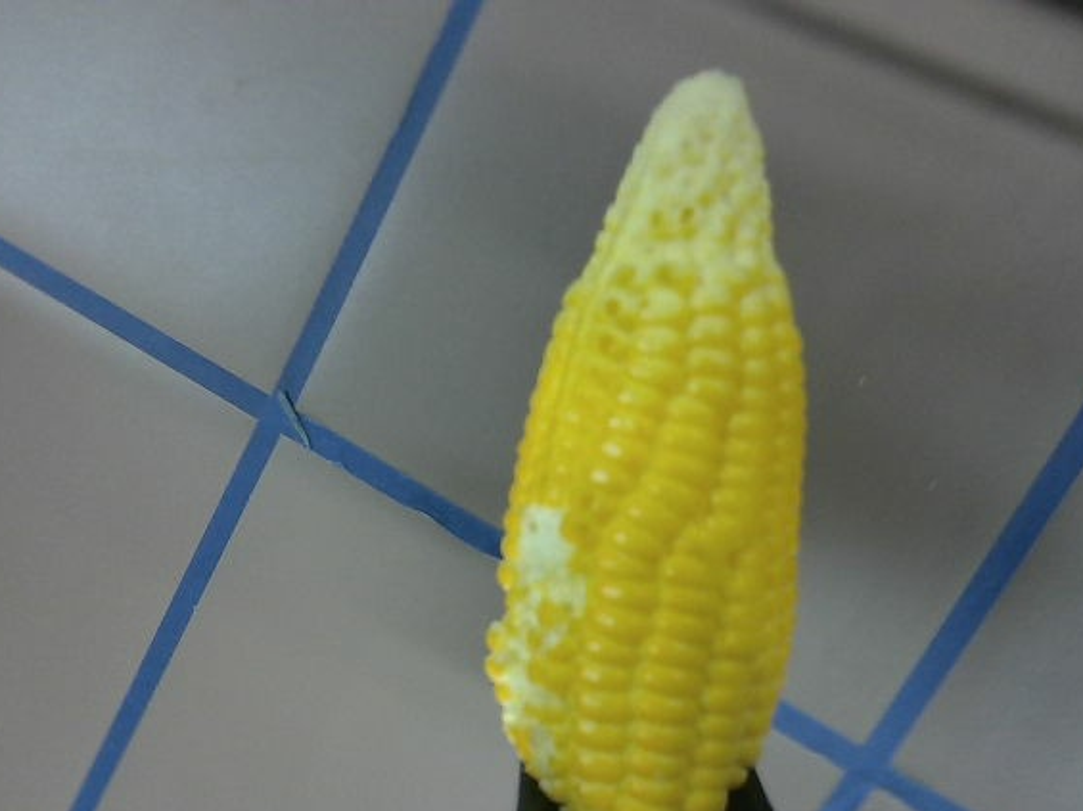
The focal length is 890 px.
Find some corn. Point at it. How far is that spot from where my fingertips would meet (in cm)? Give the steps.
Where the fingertips would meet: at (630, 782), depth ≈ 16.0 cm
Corn: at (639, 647), depth ≈ 12.4 cm
Forward = object depth − fingertip depth = 12.4 − 16.0 = -3.6 cm
Right of the fingertips ≈ -0.2 cm
Down from the fingertips ≈ -3.2 cm
Distance = √(forward² + right² + down²) = √((-3.6)² + (-0.2)² + (-3.2)²) = 4.8 cm
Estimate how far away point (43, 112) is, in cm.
33.1
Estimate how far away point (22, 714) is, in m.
0.354
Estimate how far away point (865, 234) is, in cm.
28.2
